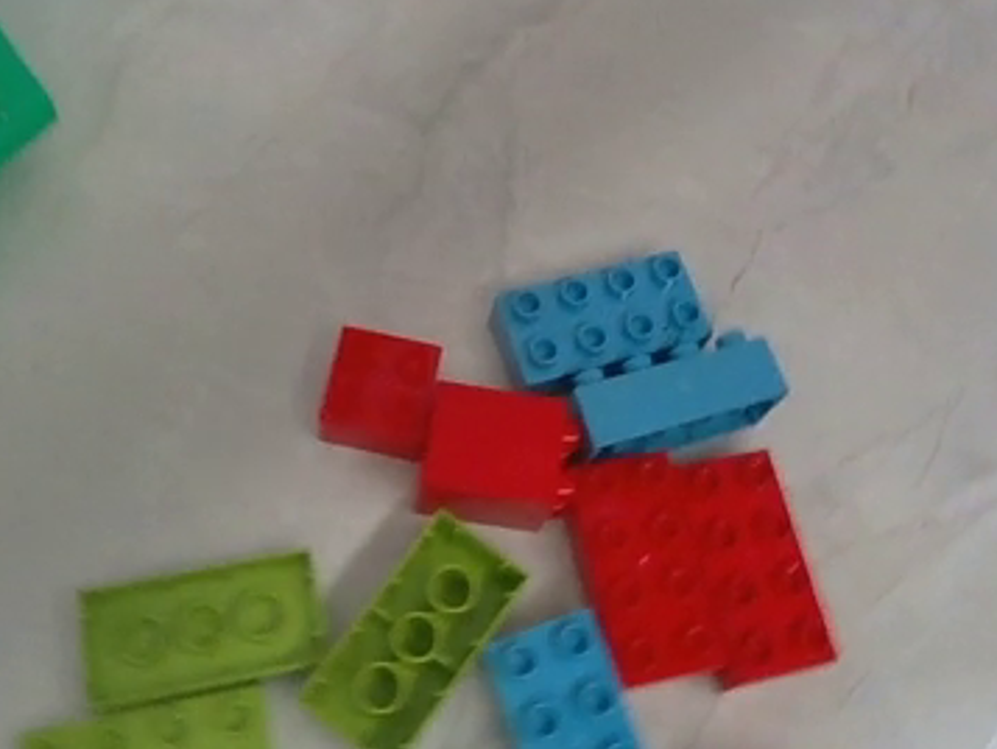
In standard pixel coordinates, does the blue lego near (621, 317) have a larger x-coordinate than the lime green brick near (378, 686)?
Yes

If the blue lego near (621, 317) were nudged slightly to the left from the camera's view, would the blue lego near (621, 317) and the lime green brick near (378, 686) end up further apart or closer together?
Closer together

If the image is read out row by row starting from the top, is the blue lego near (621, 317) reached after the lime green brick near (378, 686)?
No

